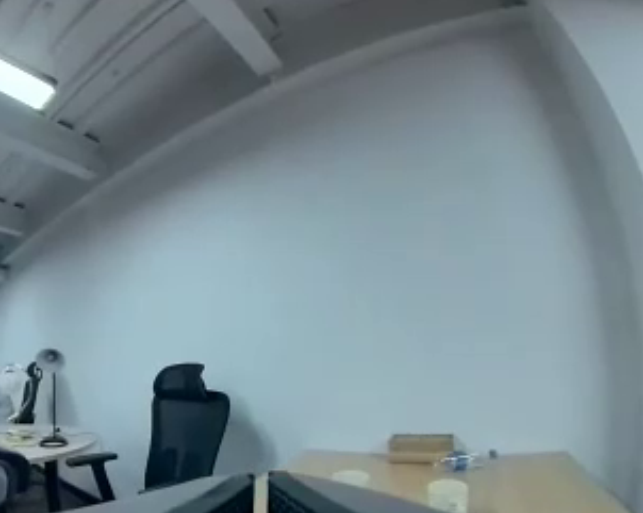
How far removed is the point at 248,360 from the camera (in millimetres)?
1390

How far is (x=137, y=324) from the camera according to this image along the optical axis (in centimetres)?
171.8

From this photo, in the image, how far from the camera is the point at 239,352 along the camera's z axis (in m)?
1.419

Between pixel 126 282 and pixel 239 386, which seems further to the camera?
pixel 126 282

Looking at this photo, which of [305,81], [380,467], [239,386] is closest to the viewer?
[380,467]

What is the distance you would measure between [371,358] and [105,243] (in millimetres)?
2019

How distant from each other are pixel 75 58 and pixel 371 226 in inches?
76.20

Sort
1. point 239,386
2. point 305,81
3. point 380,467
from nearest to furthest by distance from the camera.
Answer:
1. point 380,467
2. point 239,386
3. point 305,81

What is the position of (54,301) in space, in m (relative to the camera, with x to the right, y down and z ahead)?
(-2.336, 0.303, 2.230)

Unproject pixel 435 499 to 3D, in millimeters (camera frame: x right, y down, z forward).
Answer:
(253, 479, 532)

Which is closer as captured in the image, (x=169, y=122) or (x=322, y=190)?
(x=322, y=190)

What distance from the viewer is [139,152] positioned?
1973 millimetres

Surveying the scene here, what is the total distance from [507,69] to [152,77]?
193.7 cm

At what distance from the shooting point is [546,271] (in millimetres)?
1068

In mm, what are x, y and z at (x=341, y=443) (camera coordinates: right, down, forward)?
(100, 738, 1144)

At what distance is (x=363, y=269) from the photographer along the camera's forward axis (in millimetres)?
1323

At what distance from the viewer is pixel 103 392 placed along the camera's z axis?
170.4 cm

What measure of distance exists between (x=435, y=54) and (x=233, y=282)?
1.476 metres

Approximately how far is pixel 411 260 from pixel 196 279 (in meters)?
1.078

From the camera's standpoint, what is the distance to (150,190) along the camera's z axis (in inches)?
77.26

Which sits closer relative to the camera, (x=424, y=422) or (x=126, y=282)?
(x=424, y=422)

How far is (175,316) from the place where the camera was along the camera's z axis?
1615mm

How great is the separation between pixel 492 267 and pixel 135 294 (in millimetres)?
1902
